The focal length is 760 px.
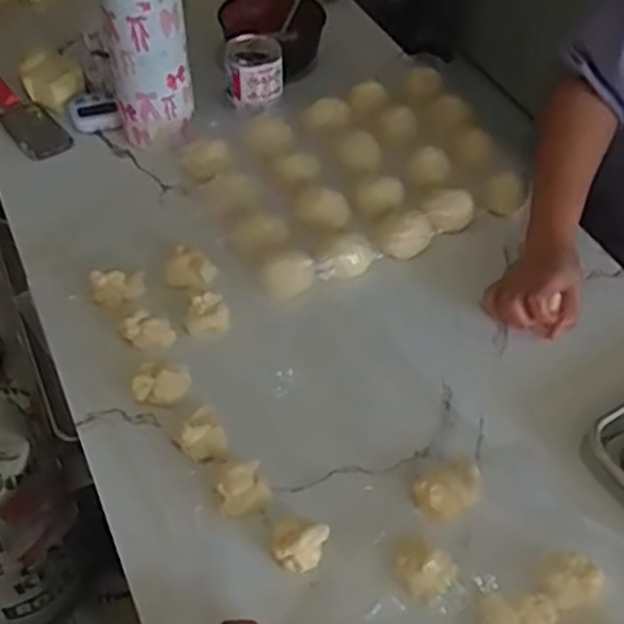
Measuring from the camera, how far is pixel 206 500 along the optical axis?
0.62 meters

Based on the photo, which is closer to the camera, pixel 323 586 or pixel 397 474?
pixel 323 586

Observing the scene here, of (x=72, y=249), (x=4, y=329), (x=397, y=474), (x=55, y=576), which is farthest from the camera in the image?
(x=4, y=329)

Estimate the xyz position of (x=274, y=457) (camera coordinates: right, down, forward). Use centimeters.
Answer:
(-3.5, 13.6, 70.2)

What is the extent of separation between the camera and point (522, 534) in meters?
0.63

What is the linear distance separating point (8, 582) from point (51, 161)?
23.93 inches

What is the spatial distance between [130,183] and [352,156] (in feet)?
0.87

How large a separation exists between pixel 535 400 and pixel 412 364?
0.402 ft

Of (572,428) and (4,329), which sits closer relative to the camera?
(572,428)

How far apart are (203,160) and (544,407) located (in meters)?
0.47

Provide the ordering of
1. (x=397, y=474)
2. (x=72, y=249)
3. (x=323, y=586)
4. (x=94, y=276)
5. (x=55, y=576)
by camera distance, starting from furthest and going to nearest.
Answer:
(x=55, y=576), (x=72, y=249), (x=94, y=276), (x=397, y=474), (x=323, y=586)

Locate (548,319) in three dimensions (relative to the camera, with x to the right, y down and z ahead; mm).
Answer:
(235, 9, 760)

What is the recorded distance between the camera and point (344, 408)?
73.9cm

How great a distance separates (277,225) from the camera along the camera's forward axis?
0.83m

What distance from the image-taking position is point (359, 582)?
1.917ft

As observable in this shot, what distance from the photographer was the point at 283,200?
851mm

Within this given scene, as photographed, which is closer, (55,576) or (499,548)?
(499,548)

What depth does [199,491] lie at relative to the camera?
62.3cm

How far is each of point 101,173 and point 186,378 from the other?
0.36 m

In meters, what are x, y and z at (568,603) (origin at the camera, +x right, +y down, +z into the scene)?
(0.196, 0.223, 0.566)

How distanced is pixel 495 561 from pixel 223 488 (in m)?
0.23

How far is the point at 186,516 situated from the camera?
0.61 metres

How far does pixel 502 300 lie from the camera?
75.5cm
